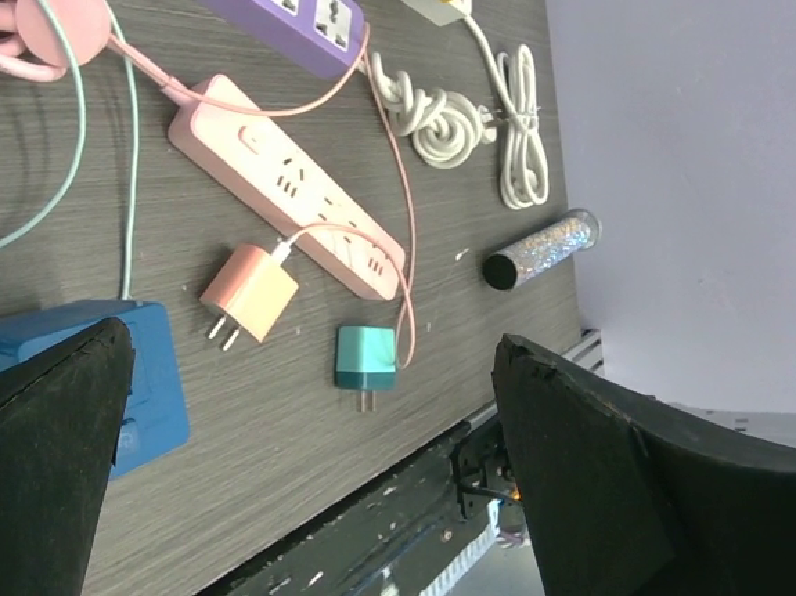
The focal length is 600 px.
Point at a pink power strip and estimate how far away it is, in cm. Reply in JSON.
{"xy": [238, 147], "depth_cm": 34.2}
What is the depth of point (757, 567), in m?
0.061
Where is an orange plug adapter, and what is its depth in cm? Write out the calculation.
Position in the image: (251, 289)
Edge pixels: (220, 271), (280, 315)
Span in the image = sqrt((280 - 220)**2 + (315 - 271)**2) = 74 px
True span ~ 4.4 cm
Distance = focal length * true span / span in the image = 600 * 4.4 / 74 = 35.7 cm
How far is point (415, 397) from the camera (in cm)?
50.7
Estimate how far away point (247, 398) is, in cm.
37.3
